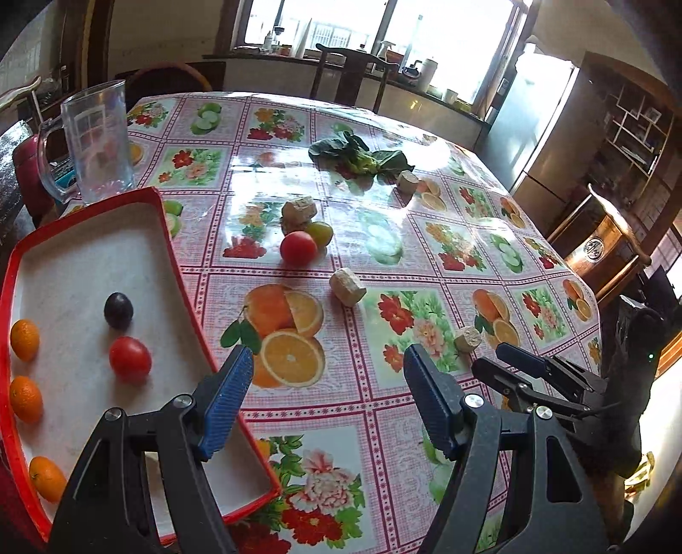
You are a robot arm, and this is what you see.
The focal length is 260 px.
depth of the green fruit at (320, 232)
Answer: 25.2 cm
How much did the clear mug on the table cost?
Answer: The photo can't tell its price.
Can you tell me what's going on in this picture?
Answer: Black robot grippers reach over a table with a patterned cloth, where small fruits or vegetables, pale chunks, leafy greens and a red-rimmed tray are laid out in a sunlit room.
Checking: how far is the red tomato at (129, 359) from my camera right now?
Answer: 12.6 cm
